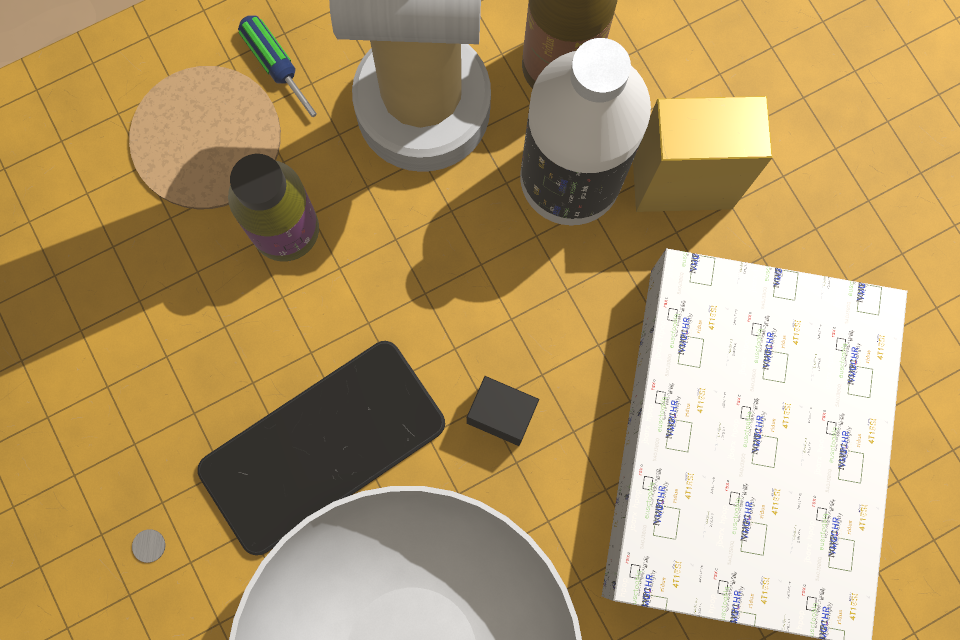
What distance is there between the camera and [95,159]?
0.731 metres

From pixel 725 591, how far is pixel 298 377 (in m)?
0.292

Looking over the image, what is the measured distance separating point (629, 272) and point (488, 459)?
153 mm

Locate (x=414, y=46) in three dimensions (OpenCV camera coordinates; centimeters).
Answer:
(-3.5, -14.6, 58.8)

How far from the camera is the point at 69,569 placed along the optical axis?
0.677 m

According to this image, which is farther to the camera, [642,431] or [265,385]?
[265,385]

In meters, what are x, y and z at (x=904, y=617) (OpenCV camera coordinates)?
(0.261, 0.183, 0.676)

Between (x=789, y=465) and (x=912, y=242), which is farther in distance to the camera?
(x=912, y=242)

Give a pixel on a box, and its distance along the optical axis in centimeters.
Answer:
[701,153], 63.1 centimeters

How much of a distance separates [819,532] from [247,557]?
34.3 cm

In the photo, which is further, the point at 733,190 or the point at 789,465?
the point at 733,190

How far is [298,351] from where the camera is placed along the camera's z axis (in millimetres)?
706

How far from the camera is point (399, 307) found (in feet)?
2.338

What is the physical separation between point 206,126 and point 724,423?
0.387m

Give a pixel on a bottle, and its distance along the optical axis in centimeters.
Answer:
(272, 207), 63.6 centimeters

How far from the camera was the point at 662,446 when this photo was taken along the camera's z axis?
638 millimetres

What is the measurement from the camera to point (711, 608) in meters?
0.620

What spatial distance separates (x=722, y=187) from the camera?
682mm

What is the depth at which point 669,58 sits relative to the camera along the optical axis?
0.750 meters
